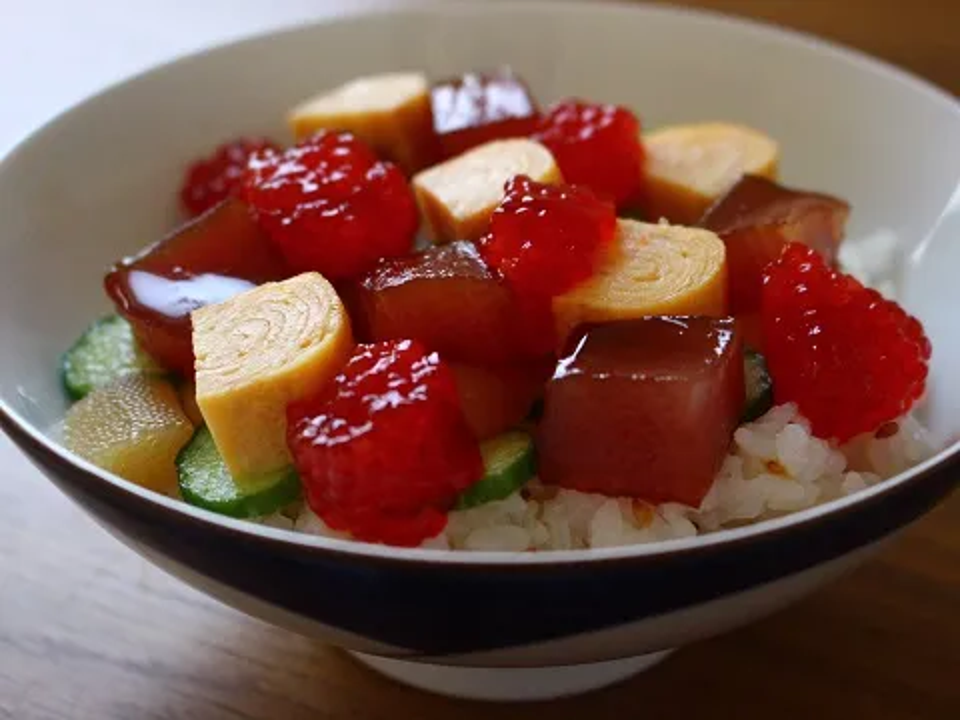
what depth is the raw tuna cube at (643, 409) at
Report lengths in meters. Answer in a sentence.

The depth of the raw tuna cube at (643, 409) is 0.265 meters.

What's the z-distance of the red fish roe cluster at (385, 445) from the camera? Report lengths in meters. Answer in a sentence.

The range from the camera to the red fish roe cluster at (385, 445) is 0.260 meters.

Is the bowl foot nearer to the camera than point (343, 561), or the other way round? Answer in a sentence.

In this photo, of point (343, 561) and the bowl foot, the one closer to the camera is point (343, 561).

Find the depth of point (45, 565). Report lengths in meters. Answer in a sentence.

From where the picture was taken, point (45, 565) is about 0.320 meters away.

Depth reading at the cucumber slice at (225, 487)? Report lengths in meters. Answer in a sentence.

Looking through the camera, the cucumber slice at (225, 487) is about 0.279 meters away.

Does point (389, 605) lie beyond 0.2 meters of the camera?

Yes.

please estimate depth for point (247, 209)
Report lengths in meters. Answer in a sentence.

Seen from the camera, point (247, 209) lies at a depth of 0.322 meters.

